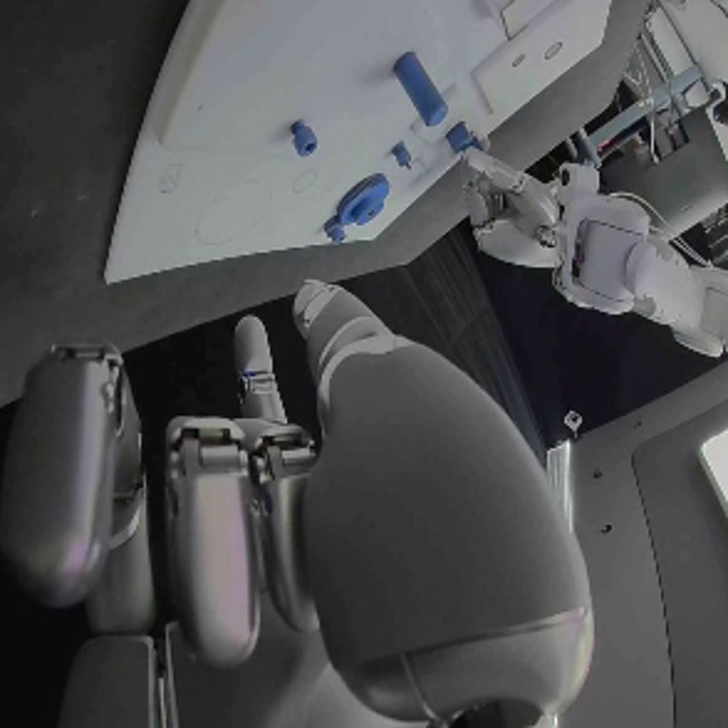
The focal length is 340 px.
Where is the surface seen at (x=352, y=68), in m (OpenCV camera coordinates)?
(-0.004, -0.125, 0.150)

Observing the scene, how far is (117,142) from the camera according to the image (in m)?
0.12

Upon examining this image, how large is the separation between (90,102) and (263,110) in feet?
0.26

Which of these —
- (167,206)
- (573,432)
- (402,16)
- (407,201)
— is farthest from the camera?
(573,432)

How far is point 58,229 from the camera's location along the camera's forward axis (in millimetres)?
121

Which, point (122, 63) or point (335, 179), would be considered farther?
point (335, 179)

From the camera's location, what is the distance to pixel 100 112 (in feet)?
0.32

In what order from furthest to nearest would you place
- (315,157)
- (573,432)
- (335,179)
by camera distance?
1. (573,432)
2. (335,179)
3. (315,157)

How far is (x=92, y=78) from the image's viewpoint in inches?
3.28

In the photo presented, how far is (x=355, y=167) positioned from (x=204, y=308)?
0.20m

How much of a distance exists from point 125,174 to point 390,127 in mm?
193

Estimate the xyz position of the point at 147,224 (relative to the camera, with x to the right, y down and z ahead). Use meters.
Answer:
(-0.127, -0.069, 0.165)

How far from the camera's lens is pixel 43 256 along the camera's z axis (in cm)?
12.5

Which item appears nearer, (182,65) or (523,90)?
(182,65)

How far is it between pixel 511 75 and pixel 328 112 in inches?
7.98

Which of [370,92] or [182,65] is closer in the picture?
[182,65]

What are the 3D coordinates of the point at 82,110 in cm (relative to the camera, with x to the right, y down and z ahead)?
(-11.1, -8.5, 9.0)

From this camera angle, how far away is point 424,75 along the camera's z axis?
164mm

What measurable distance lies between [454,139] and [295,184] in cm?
16.6

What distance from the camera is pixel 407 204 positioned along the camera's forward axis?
0.44 m

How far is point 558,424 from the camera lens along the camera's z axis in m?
3.03

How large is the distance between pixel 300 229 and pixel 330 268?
0.20 m

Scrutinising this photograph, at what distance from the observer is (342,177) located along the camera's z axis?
0.27 metres
